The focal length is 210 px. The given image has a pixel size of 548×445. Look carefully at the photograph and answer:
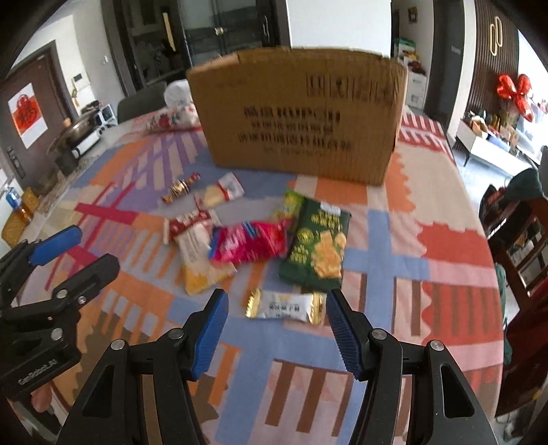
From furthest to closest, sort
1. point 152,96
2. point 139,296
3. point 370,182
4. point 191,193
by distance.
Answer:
point 152,96 > point 191,193 > point 370,182 > point 139,296

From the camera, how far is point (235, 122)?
21.2cm

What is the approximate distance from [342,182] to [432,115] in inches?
131.44

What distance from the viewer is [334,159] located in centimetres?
22.0

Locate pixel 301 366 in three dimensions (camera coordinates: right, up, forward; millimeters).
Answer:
(17, -94, 131)

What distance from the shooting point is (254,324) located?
15.4cm

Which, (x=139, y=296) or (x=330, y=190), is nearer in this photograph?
(x=139, y=296)

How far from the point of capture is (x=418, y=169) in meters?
0.251

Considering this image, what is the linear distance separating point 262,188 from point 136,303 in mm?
193

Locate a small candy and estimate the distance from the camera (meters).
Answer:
(182,187), 0.247 meters

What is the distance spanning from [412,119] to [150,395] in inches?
24.83

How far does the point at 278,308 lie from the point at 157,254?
14.6 centimetres

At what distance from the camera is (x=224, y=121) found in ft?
0.701

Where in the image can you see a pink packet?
(252,241)

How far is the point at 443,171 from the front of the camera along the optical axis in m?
0.246

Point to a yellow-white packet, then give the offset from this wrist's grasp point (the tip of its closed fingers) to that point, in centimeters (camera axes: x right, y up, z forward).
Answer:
[200, 264], offset (-6.6, 1.2, 4.1)

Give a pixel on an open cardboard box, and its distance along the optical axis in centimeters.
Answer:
(301, 116), 18.6 centimeters

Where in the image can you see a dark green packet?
(319,248)

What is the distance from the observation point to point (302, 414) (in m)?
0.108

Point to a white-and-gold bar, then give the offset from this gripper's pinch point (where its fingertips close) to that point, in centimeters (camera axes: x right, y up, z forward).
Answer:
(286, 306), offset (0.6, -1.7, 2.4)

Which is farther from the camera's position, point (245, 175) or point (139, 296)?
point (245, 175)

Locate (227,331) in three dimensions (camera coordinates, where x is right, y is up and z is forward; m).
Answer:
(-0.039, -0.076, 0.152)

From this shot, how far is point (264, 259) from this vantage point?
0.188 meters
